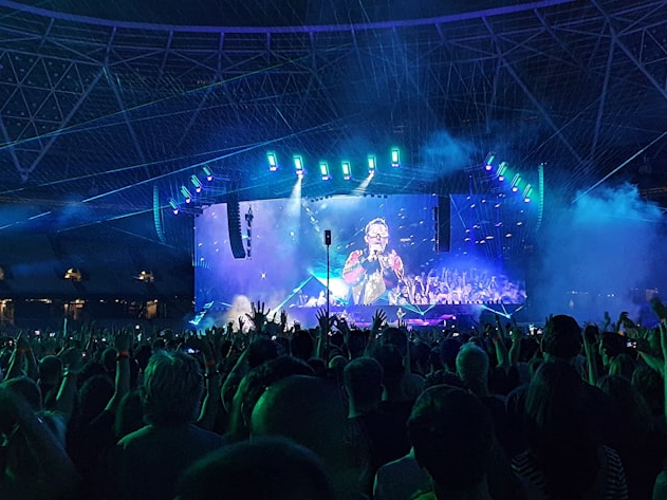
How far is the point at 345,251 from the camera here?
89.3ft

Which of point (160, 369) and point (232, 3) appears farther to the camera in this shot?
point (232, 3)

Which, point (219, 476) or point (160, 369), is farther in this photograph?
point (160, 369)

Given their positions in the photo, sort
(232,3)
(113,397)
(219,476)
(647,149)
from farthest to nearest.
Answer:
(647,149) > (232,3) > (113,397) > (219,476)

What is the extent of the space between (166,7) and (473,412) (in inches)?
822

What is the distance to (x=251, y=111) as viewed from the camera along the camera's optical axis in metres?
26.1

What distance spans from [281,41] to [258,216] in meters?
8.28

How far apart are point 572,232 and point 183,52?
1773 cm

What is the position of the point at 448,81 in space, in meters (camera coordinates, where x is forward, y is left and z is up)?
(24.37, -4.03, 5.88)

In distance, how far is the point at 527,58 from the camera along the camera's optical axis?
22285 mm

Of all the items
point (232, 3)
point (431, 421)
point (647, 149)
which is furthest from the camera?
point (647, 149)

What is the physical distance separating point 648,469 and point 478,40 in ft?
67.1

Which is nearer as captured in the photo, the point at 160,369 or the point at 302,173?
the point at 160,369

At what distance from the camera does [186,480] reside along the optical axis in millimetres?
1129

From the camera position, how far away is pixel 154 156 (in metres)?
28.2

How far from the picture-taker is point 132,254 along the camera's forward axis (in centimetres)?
3602

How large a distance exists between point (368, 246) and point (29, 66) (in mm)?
12814

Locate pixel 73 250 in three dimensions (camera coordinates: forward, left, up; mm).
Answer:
(34636, 12235, 2)

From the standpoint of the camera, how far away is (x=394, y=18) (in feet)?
68.0

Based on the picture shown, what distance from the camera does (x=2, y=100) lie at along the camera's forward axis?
24.4m

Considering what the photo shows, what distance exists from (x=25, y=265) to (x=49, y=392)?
3073 cm

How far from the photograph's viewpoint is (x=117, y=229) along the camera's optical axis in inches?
1378

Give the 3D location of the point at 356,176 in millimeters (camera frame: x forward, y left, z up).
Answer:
(27655, -932, 2902)
